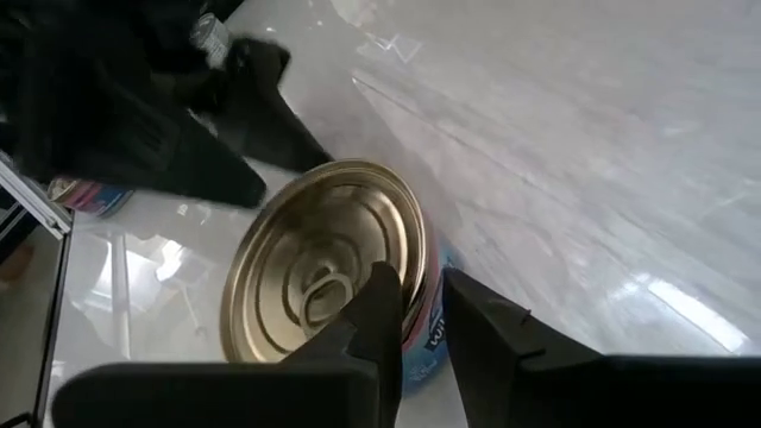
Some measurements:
Query: I need to center on the can at 93,197. Shift left or right?
Result: Left
Query: How far is the can at 93,197 beyond where the jaws currently end, along the gripper axis in inches?
Result: About 7.7 in
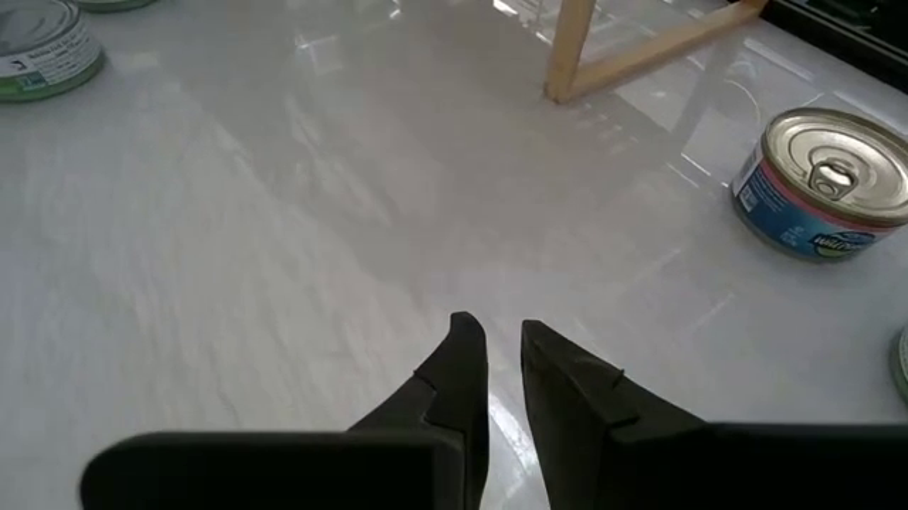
Query: I need to center on the can at 820,182. Shift left or right?
Result: Right
Query: How far is the can at 820,182 beyond where the jaws currently end, along the gripper axis in inches?
Result: About 5.5 in
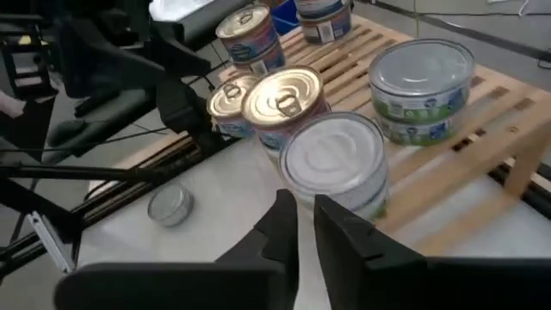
Query: I need to center on the gold-topped can at 225,104. Shift left or right?
Result: Left
Query: How far is the gold-topped can at 225,104 beyond where the jaws currently end, along the gripper axis in inches?
Result: About 10.4 in
